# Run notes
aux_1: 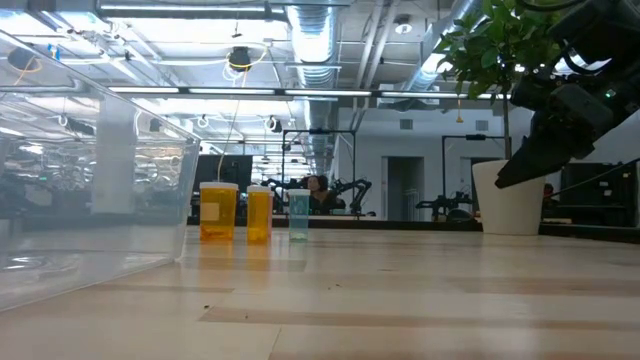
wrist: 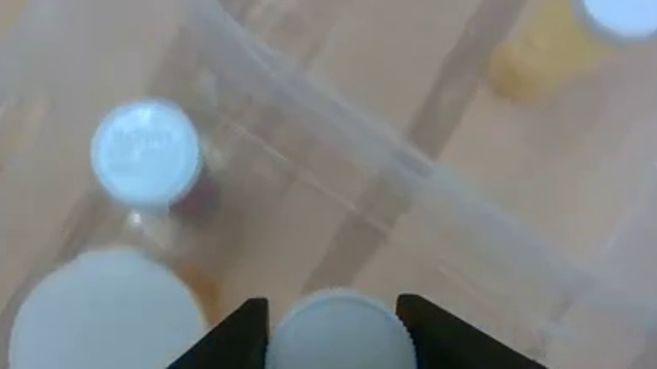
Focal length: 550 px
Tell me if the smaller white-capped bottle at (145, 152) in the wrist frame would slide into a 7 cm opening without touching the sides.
Yes.

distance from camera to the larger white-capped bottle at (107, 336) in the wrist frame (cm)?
12.4

